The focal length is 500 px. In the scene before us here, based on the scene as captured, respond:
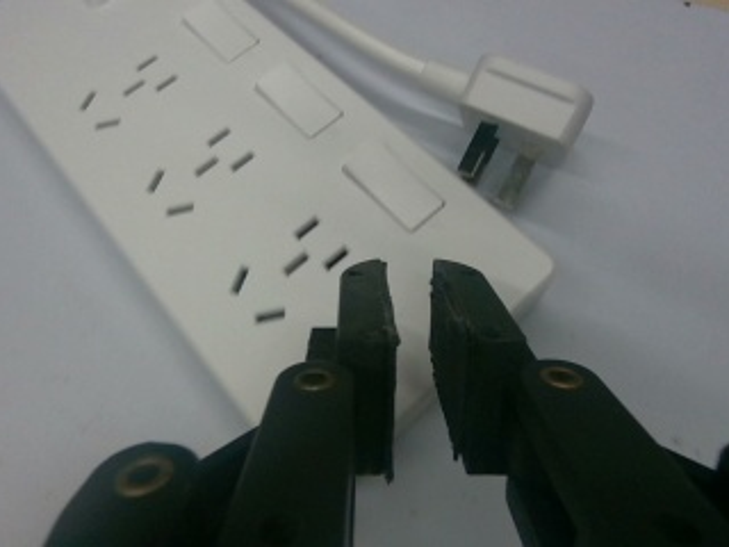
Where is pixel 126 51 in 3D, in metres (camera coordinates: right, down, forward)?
(-0.083, -0.077, 0.171)

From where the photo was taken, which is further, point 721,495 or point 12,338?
point 12,338

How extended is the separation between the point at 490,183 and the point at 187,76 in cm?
10.6

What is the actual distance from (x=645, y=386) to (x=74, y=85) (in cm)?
20.3

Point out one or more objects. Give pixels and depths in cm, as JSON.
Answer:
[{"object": "strip", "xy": [224, 194], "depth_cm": 14.3}, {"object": "white plug", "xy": [525, 108], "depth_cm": 13.7}]

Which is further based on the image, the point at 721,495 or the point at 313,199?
the point at 313,199

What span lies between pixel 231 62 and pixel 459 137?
0.267 feet

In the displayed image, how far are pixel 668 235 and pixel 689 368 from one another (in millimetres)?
42

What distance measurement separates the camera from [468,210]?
13.2 cm

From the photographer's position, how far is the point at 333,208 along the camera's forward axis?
0.137 m

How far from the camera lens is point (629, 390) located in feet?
0.448

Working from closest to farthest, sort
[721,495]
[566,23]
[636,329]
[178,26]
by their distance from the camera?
[721,495] < [636,329] < [178,26] < [566,23]

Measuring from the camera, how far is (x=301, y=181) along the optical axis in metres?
0.142

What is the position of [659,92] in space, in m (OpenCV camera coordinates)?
(0.106, -0.065, 0.177)

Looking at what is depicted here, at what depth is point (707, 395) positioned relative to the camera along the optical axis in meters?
0.135

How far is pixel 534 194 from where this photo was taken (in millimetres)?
162

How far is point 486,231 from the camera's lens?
129 mm

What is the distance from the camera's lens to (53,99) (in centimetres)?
16.5
